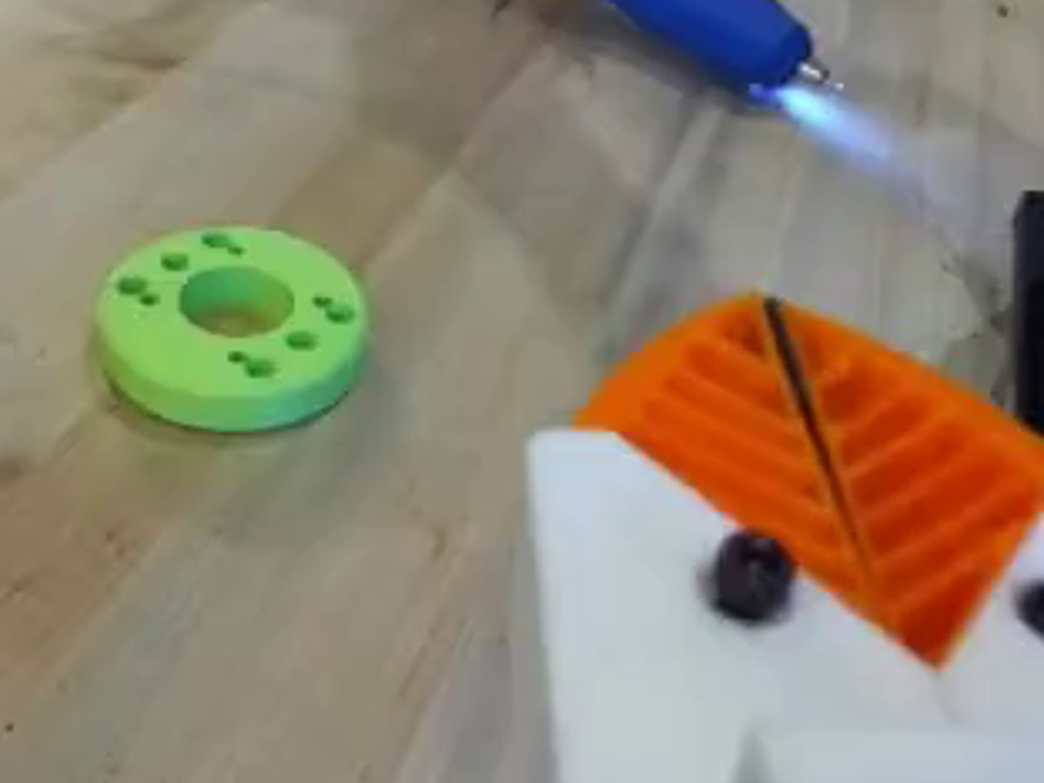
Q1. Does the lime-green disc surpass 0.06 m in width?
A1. yes

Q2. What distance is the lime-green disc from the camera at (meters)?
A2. ~0.420 m

